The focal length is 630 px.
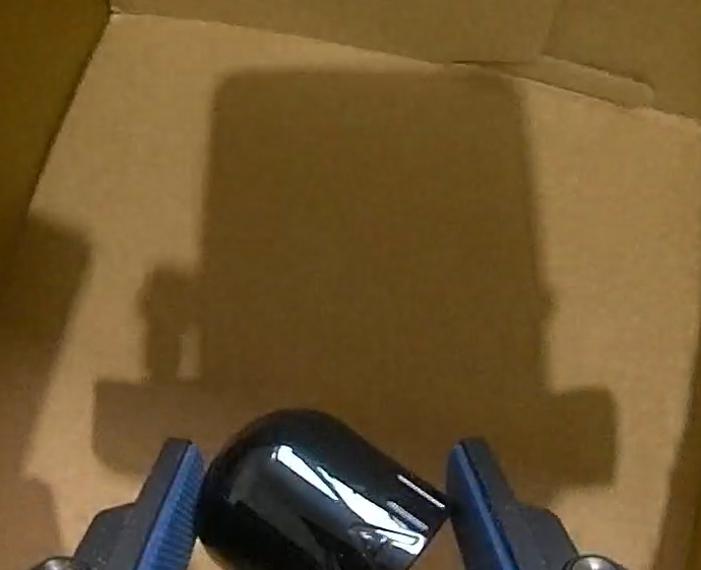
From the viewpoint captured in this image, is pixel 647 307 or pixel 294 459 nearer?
pixel 294 459

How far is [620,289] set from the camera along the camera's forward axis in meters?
0.162

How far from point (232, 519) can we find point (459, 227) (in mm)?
99

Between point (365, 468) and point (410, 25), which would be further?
point (410, 25)

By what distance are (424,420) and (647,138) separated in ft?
0.353

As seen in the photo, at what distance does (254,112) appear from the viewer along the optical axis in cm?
17.7

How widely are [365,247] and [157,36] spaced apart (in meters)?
0.098

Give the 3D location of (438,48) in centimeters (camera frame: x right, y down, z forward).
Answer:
(2.6, -6.9, 17.3)

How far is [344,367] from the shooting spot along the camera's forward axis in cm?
16.0

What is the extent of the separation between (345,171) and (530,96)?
0.061m

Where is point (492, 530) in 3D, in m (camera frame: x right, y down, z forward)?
(0.022, 0.038, 0.091)

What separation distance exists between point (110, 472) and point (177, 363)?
36mm

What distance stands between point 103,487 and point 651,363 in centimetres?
15.3

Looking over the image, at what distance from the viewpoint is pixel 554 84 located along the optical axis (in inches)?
6.93

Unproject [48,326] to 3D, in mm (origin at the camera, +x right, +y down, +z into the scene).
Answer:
(-86, 12, 164)

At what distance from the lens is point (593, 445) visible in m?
0.153

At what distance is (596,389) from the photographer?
0.156 m

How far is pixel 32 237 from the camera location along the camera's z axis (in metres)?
0.170

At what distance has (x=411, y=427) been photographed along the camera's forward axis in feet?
0.510

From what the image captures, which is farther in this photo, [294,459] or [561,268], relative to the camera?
[561,268]

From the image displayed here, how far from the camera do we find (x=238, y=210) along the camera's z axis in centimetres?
17.0
